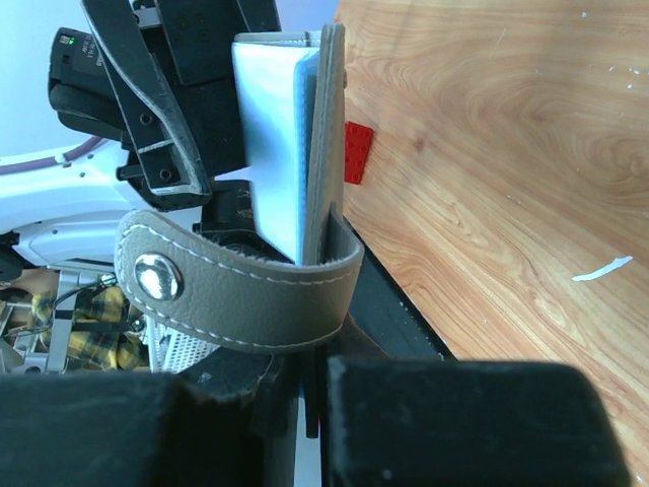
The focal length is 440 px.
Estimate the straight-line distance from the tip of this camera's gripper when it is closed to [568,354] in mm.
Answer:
174

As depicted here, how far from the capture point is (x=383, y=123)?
467 mm

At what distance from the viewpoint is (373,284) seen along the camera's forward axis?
431 millimetres

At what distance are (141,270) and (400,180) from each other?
36.1cm

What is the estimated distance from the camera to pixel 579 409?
0.032 m

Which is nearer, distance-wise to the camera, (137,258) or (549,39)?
(137,258)

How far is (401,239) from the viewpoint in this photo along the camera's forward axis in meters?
0.403

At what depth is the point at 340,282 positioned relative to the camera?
0.087 meters

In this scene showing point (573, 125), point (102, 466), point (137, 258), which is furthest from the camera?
point (573, 125)

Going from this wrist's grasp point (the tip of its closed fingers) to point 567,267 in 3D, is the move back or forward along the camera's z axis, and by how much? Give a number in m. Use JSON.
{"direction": "forward", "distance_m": 0.100}

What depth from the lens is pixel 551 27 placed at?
28.6 centimetres

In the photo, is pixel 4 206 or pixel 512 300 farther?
pixel 4 206

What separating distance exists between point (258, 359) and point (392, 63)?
45.2 centimetres

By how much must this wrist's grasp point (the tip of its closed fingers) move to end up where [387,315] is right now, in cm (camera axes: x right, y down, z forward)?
(6.3, 4.9, 25.1)

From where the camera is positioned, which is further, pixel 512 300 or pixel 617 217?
pixel 512 300

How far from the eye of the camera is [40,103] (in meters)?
0.640

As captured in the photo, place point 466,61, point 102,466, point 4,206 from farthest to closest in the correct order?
point 4,206 > point 466,61 > point 102,466

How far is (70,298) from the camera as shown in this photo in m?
0.795

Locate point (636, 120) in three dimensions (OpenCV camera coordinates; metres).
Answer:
(0.166, -0.066, 0.227)

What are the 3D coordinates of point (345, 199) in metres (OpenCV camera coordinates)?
(0.025, -0.052, 0.517)

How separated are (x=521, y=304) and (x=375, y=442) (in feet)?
0.896

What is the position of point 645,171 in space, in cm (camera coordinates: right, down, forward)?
(16.5, -3.7, 21.9)

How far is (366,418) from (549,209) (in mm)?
274

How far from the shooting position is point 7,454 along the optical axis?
3.0 cm

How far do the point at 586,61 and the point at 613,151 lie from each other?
0.210 feet

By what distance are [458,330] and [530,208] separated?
0.102 m

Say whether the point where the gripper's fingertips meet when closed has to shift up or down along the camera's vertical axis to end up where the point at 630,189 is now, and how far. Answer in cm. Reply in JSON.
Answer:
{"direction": "up", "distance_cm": 4.6}
